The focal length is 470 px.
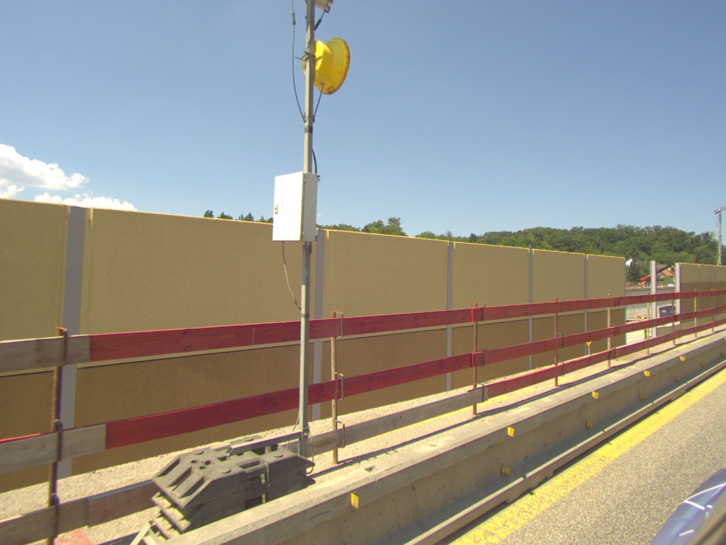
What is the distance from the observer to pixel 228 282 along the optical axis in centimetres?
887

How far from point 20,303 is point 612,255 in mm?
23592

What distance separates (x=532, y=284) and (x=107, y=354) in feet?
47.6

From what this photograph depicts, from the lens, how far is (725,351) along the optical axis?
8484 millimetres

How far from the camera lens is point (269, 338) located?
9512mm

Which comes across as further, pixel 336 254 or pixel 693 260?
pixel 693 260

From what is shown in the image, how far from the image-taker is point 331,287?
10.7 m

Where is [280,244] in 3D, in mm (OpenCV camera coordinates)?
(-1740, -575, 9755)

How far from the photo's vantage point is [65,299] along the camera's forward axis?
22.7 ft

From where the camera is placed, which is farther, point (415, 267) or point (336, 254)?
point (415, 267)

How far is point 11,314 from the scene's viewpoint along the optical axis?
252 inches

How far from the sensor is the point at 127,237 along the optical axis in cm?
756

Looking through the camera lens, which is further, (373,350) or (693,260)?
(693,260)

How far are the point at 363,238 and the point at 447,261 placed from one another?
3425 mm

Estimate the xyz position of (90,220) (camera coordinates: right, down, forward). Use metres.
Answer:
(-4.38, -0.80, 7.17)

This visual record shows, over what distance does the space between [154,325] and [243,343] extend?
5.99 ft

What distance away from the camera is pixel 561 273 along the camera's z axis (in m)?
19.1

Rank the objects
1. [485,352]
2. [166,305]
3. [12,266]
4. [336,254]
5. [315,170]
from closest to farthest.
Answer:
[315,170] → [12,266] → [166,305] → [336,254] → [485,352]

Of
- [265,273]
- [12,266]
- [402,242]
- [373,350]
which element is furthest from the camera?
[402,242]

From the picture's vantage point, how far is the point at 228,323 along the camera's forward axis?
29.1 feet

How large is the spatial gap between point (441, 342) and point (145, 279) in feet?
27.9

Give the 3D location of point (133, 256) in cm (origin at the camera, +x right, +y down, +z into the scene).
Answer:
(-389, -25, 763)

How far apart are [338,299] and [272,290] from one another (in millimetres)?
1818
